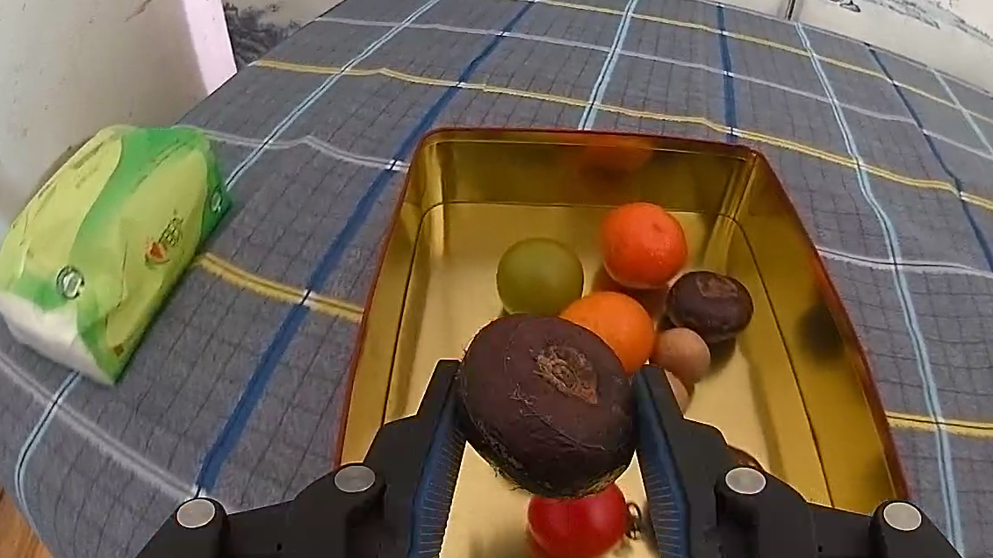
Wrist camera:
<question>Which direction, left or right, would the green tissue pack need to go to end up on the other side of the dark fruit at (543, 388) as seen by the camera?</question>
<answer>right</answer>
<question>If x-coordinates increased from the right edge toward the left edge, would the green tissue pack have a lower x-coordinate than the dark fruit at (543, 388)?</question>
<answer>no</answer>
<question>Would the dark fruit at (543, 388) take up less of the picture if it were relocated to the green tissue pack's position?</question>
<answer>yes</answer>
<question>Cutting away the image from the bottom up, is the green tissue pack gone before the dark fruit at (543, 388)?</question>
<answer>no</answer>
